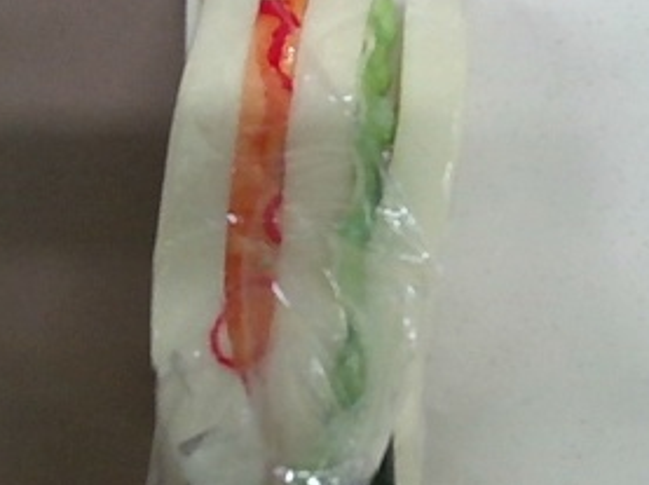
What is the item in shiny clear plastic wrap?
A wrapped sandwich

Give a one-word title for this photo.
Sandwich

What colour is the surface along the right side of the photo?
It is a pale grey or off-white.

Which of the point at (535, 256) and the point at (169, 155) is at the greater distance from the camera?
The point at (535, 256)

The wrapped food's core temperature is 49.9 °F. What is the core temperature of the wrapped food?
Its core temperature is 49.9 °F.

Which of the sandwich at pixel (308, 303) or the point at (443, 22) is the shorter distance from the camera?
The sandwich at pixel (308, 303)

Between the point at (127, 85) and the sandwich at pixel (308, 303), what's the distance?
10.2 centimetres

